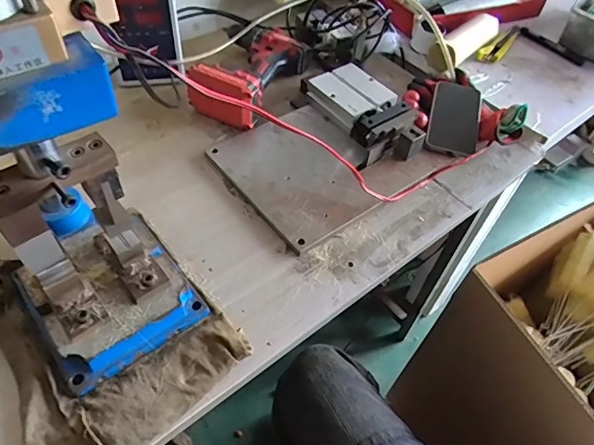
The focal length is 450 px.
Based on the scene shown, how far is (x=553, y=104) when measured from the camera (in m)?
0.770

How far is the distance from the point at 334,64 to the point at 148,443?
67.9cm

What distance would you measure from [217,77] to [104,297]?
364 millimetres

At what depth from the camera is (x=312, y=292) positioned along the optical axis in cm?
52.9

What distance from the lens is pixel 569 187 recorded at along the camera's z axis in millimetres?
1719

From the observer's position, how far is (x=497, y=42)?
2.895 ft

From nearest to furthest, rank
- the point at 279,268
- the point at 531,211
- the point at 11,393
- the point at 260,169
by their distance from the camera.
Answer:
1. the point at 11,393
2. the point at 279,268
3. the point at 260,169
4. the point at 531,211

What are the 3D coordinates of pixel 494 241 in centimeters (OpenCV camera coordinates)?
(70.7, 6.7, 159.3)

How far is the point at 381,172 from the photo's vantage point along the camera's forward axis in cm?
65.5

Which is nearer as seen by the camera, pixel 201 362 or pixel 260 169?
pixel 201 362

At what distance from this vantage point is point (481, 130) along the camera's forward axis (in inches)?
28.92

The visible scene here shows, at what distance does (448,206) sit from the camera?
63.0 cm

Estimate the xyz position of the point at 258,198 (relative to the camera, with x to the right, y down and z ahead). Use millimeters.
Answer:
(-51, -32, 601)

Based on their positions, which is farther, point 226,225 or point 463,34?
point 463,34

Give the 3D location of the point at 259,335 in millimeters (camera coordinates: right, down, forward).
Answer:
(-40, 124, 490)

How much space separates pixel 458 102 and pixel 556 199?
113.2 centimetres

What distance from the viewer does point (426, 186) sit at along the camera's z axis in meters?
0.654

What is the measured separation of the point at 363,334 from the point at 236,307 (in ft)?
2.759

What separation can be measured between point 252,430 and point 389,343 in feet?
1.414

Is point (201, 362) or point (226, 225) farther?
point (226, 225)

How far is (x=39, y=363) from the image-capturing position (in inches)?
17.39

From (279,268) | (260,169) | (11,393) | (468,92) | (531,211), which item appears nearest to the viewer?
(11,393)

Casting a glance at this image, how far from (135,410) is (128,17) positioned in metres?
0.558
